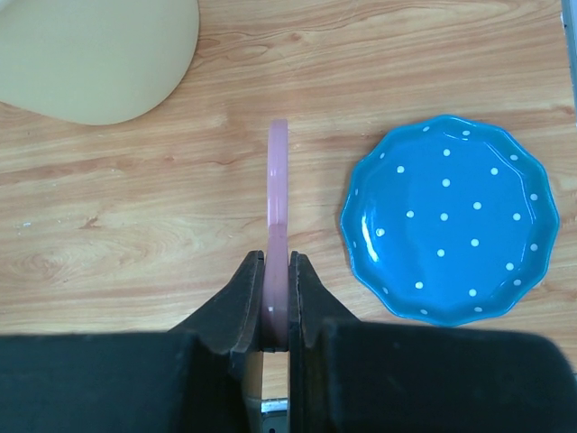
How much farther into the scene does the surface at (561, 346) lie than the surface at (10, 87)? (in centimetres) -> 13.4 cm more distance.
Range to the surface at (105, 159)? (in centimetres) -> Approximately 40.7 cm.
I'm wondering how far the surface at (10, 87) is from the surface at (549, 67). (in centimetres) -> Just about 46.5 cm.
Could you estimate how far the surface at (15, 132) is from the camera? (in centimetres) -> Its depth is about 41.2 cm.
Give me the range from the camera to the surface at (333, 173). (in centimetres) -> Maybe 39.4 cm.
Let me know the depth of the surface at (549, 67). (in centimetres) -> The camera is 38.3 cm from the surface at (549, 67).
